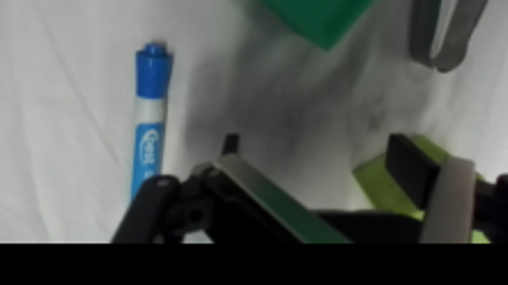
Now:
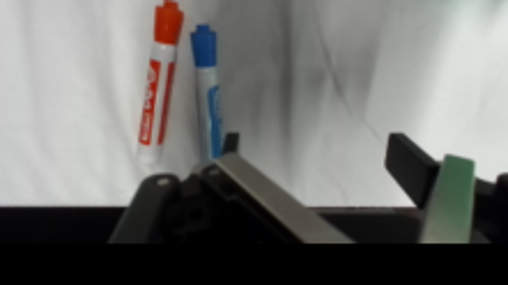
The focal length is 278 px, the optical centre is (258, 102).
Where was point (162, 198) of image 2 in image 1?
on the gripper
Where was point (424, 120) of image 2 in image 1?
hidden
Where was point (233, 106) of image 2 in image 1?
out of view
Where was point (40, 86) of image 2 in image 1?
out of view
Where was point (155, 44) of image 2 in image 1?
moved
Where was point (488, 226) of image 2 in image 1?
on the gripper
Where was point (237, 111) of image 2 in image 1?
out of view
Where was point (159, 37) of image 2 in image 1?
moved
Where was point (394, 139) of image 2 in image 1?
on the gripper
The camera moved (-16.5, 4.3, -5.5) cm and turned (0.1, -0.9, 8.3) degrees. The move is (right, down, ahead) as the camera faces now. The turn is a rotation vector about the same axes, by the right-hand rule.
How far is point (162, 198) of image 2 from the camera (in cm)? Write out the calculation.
Match in image 1: it moves with the camera, so can't triangulate
Depth: about 9.1 cm
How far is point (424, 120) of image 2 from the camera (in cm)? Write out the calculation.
Match in image 1: hidden, so can't triangulate
Depth: about 24.9 cm
